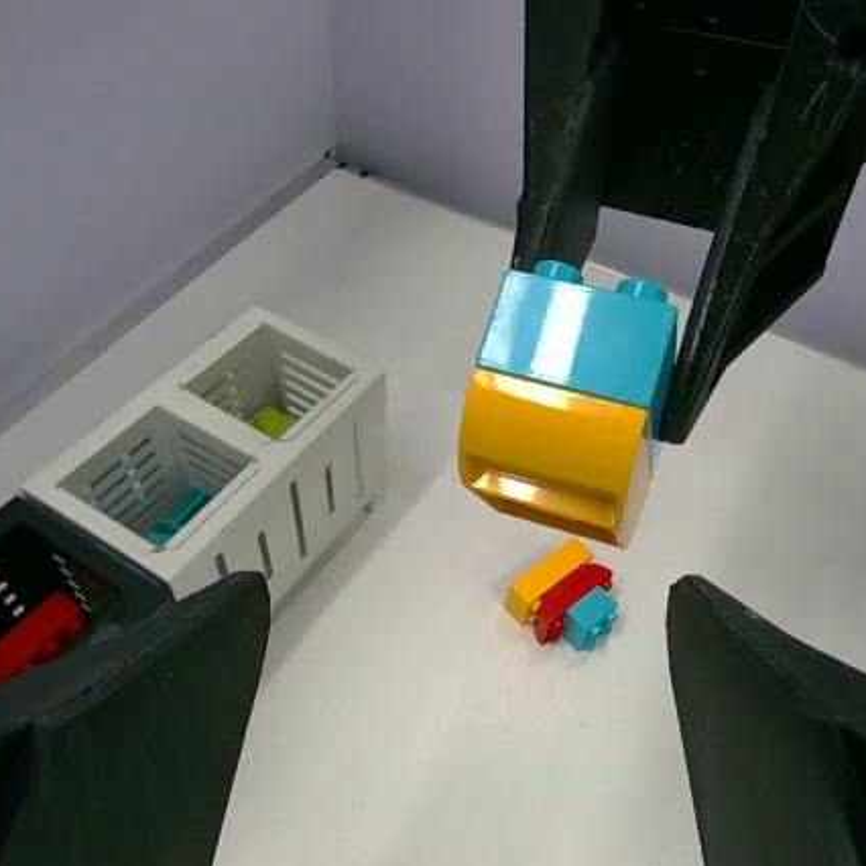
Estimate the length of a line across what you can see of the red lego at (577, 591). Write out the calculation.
True span ≈ 6.5 cm
Opposite edges: (534, 633), (603, 567)
Span in pixels = √((603 - 534)² + (633 - 567)²) = 95 px
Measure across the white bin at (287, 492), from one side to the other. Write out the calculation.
True span ≈ 14.9 cm
Opposite edges: (154, 385), (324, 551)
Span in pixels = √((324 - 154)² + (551 - 385)²) = 238 px
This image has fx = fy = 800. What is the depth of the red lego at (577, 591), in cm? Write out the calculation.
Distance from the camera = focal length · true span / span in pixels = 800 · 6.5 / 95 = 54.7 cm
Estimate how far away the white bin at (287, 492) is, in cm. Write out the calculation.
Distance from the camera = focal length · true span / span in pixels = 800 · 14.9 / 238 = 50.1 cm
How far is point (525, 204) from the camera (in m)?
0.167
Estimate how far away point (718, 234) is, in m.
0.161
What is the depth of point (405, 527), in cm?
58.5
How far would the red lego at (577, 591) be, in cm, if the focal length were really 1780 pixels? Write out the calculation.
Distance from the camera = focal length · true span / span in pixels = 1780 · 6.5 / 95 = 121.8 cm
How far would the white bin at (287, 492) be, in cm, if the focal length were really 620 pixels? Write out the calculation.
Distance from the camera = focal length · true span / span in pixels = 620 · 14.9 / 238 = 38.8 cm
